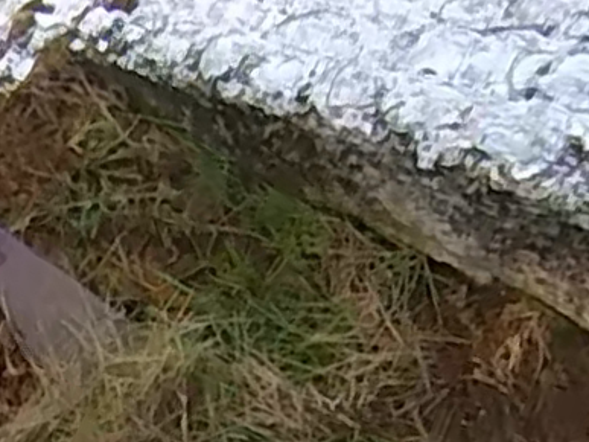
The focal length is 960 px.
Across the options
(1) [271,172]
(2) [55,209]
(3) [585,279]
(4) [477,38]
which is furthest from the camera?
(2) [55,209]

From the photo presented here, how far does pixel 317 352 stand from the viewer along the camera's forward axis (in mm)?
474

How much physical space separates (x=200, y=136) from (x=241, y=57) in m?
0.063

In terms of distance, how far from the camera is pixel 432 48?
0.419 m

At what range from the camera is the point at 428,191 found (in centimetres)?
39.6

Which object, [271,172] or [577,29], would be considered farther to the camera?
[271,172]

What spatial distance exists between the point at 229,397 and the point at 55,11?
0.313 meters

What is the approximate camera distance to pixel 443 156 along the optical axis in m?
0.375

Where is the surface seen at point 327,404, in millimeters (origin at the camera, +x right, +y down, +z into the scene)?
(16, 87, 453)

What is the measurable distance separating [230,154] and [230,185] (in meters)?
0.028

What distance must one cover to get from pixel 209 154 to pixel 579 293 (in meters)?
0.250

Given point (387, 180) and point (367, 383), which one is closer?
point (387, 180)

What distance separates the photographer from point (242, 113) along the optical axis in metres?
0.478

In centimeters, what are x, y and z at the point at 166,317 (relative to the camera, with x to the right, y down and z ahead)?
(-7.2, 5.4, 53.5)

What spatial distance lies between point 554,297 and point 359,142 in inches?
4.02

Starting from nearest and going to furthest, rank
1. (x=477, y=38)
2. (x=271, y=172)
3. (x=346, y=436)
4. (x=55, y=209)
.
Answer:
(x=477, y=38) < (x=346, y=436) < (x=271, y=172) < (x=55, y=209)

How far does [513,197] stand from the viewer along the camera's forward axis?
1.154ft

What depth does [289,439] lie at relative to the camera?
17.52 inches

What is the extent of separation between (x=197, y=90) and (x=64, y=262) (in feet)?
0.464

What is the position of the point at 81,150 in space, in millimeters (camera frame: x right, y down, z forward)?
(-130, -43, 578)

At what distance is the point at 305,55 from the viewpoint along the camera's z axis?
18.27 inches

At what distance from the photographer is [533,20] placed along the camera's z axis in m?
0.408
